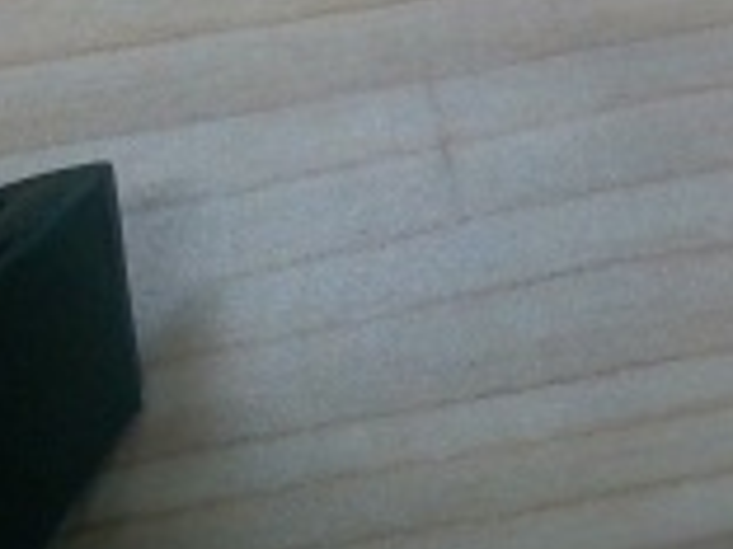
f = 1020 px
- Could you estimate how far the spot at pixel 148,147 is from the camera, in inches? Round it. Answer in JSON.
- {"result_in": 5}
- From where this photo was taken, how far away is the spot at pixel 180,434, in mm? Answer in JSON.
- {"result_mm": 104}
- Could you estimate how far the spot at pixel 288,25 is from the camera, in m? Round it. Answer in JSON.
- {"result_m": 0.12}
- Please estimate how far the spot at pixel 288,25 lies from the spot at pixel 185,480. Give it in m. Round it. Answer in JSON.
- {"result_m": 0.05}
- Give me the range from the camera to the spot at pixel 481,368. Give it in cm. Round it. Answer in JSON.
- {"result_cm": 10}
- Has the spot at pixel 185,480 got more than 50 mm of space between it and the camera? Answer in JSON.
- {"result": true}
